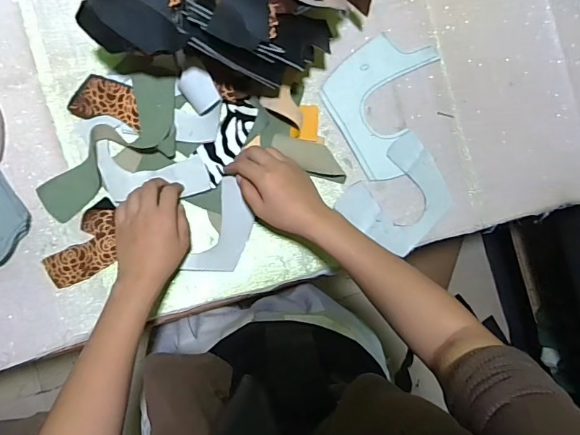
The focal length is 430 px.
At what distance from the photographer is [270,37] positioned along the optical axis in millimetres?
444

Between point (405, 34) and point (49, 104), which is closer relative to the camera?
point (49, 104)

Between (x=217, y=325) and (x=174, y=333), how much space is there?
0.233ft

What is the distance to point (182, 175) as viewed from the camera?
1.808 ft

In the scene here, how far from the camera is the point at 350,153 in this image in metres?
0.595

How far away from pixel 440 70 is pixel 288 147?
0.255 m

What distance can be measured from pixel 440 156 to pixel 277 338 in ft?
1.110

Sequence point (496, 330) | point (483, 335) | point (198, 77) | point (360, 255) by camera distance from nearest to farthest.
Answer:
point (483, 335)
point (360, 255)
point (198, 77)
point (496, 330)

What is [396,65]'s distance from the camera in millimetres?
610

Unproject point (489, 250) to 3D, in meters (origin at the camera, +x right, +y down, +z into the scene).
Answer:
(0.628, 0.103, 1.367)

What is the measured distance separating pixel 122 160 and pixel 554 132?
1.984 ft

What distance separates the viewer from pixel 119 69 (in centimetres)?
54.5

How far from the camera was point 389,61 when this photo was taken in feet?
2.000

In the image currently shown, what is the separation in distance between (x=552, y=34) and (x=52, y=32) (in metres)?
0.687

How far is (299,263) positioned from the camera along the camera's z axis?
578 millimetres

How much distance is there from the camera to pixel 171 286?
55.3 cm

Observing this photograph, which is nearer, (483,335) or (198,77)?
(483,335)

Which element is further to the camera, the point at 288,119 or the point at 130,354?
the point at 288,119

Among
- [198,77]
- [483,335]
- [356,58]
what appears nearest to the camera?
[483,335]

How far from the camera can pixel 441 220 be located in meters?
0.613

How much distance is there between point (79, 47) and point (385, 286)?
1.536 ft

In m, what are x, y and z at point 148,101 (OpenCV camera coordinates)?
(-0.177, -0.145, 0.546)

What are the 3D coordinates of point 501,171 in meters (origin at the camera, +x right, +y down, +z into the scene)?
(0.305, -0.066, 0.628)
